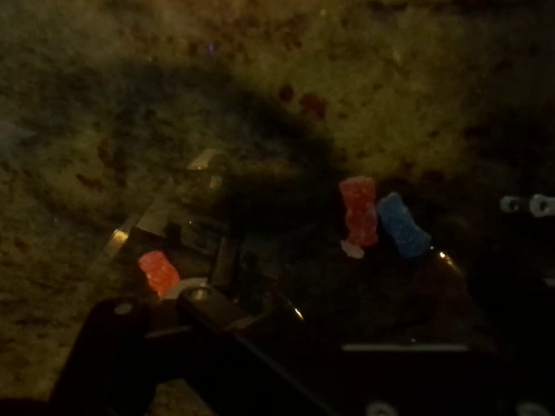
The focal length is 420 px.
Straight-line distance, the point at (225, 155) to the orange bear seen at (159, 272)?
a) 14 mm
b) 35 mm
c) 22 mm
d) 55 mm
d
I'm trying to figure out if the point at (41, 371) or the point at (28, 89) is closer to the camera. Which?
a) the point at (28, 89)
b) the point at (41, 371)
a
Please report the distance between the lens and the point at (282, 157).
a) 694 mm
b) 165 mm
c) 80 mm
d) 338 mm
b
